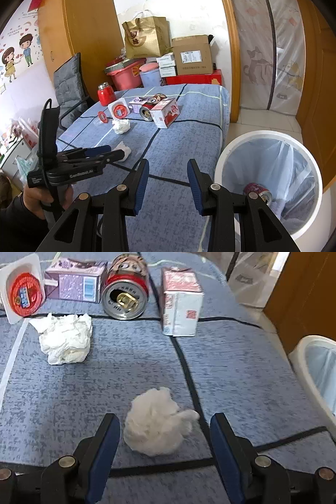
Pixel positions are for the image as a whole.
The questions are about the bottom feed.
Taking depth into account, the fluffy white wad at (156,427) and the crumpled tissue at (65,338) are 95 mm apart.
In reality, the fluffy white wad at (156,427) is 39 mm wide.
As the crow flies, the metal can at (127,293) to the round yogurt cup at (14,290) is 120 mm.
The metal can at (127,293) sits 220 mm from the camera.
